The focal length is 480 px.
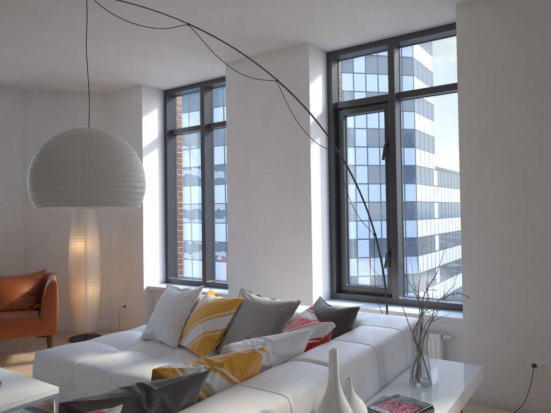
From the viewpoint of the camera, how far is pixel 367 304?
14.1ft

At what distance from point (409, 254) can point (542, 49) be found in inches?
75.9

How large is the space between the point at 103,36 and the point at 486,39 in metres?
3.14

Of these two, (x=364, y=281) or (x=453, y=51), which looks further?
(x=364, y=281)

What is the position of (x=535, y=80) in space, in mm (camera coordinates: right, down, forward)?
(1816, -879, 3338)

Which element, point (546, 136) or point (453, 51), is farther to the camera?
point (453, 51)

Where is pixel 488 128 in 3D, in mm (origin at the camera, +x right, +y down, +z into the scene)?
(1567, -571, 3504)

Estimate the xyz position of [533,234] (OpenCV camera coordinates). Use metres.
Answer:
(1.80, 0.20, 3.33)

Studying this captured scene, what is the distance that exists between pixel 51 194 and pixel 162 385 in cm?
116

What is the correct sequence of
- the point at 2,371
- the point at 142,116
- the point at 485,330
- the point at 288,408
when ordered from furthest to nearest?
the point at 142,116 → the point at 485,330 → the point at 2,371 → the point at 288,408

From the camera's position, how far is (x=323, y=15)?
380 cm

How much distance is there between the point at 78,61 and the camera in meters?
4.82

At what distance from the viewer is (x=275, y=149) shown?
4.58 meters

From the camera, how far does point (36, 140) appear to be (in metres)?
5.88

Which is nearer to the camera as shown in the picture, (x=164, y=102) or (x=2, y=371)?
(x=2, y=371)

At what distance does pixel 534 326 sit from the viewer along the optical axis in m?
3.33

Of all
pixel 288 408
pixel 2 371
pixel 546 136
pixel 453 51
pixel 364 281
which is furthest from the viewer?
pixel 364 281

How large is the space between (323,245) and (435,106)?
1.60 meters

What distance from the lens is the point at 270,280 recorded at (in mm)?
4596

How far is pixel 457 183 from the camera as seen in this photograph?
4.07 meters

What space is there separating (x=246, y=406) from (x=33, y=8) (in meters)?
3.39

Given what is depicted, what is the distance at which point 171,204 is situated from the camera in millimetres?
5950

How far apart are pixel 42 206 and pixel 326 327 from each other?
5.26ft
